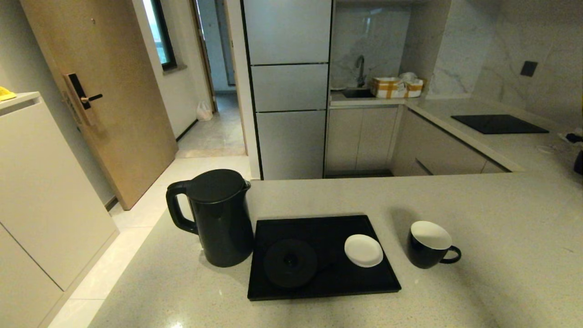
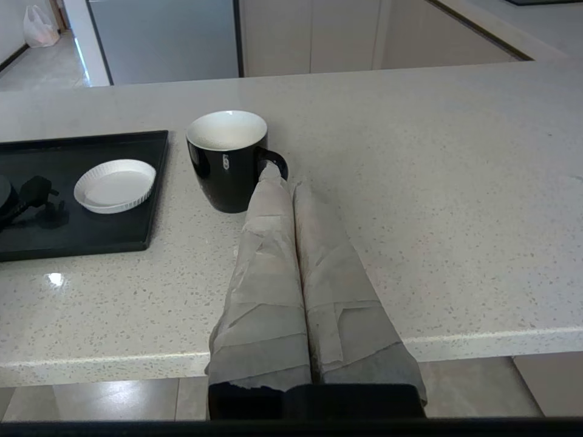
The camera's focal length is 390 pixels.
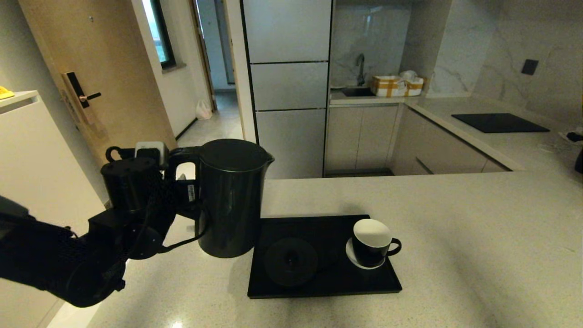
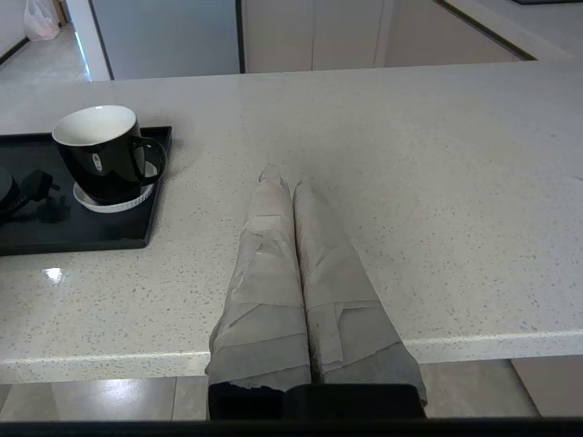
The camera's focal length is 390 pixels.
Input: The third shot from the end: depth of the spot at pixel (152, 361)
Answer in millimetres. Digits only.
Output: 318
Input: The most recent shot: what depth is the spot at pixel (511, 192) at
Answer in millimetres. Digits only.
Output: 476
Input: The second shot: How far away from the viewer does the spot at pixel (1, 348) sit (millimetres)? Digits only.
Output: 312
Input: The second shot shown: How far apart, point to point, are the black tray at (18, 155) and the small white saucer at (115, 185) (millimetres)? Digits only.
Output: 171
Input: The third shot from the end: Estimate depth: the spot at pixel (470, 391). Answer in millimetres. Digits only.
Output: 1200
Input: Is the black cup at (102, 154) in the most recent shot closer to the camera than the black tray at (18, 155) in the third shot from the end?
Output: Yes.
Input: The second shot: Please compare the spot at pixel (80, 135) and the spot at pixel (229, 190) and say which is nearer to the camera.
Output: spot at pixel (229, 190)
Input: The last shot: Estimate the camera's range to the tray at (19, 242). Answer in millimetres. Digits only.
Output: 391
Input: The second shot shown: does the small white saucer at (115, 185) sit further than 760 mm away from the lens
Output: No.
